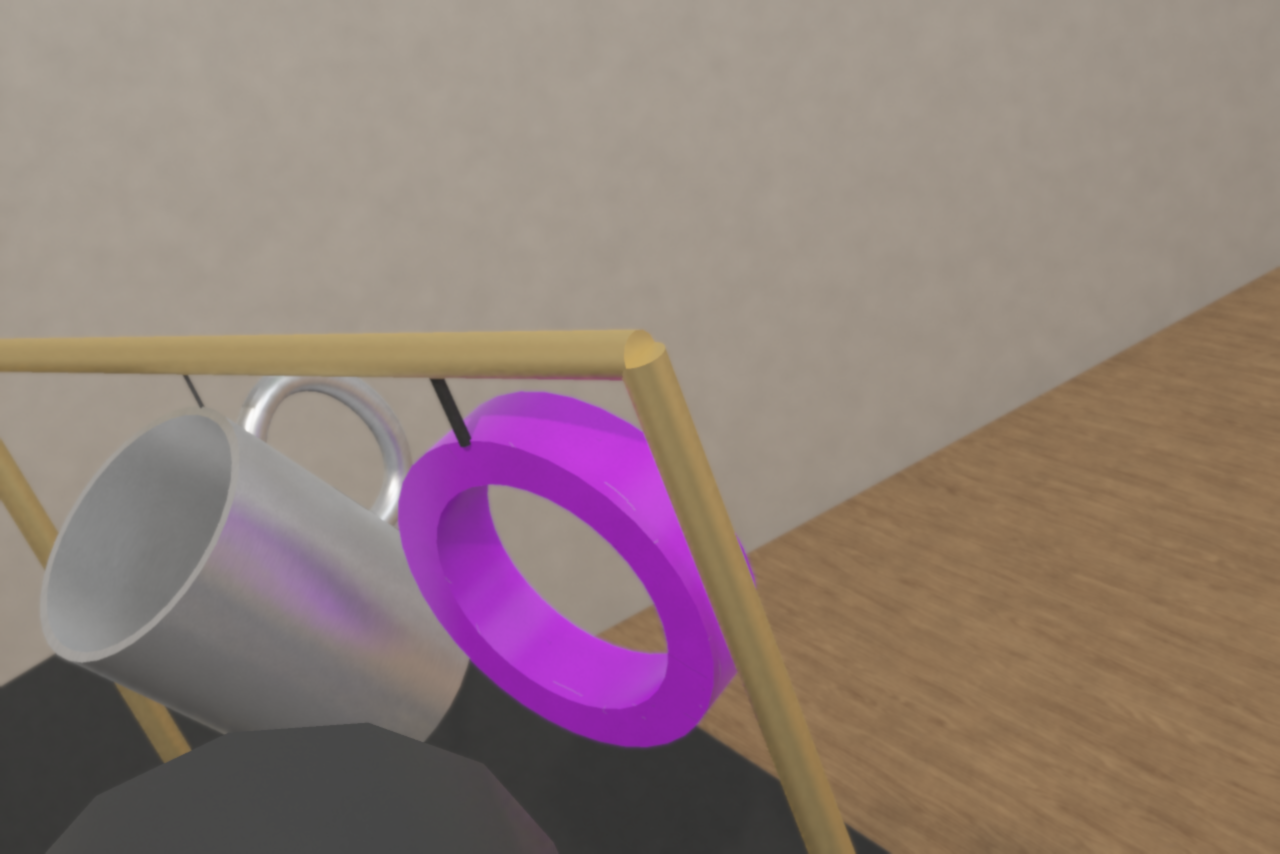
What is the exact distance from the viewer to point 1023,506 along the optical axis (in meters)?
2.605

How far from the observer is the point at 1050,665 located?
2.236m

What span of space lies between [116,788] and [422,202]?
2214 millimetres

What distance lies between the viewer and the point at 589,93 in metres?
2.397

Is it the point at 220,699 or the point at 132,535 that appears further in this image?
the point at 132,535

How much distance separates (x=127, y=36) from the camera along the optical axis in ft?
6.988

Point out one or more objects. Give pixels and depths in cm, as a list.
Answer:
- mug (266, 582): 43.6 cm

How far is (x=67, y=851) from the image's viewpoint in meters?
0.187

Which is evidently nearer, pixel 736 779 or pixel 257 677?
pixel 257 677

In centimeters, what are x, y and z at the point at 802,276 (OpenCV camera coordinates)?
(27.8, -25.7, 263.6)

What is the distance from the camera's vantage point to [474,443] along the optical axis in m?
0.396

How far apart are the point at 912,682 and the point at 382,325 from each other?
97.4 centimetres

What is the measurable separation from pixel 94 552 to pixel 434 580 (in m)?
0.118

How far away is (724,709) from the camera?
94.69 inches

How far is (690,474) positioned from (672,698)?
8.7 centimetres

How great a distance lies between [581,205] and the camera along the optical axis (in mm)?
2450

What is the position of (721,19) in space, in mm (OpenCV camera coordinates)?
(129, -644, 2437)

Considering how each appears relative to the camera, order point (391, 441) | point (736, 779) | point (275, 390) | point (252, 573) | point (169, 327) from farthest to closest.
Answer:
point (169, 327) > point (736, 779) > point (391, 441) > point (275, 390) > point (252, 573)
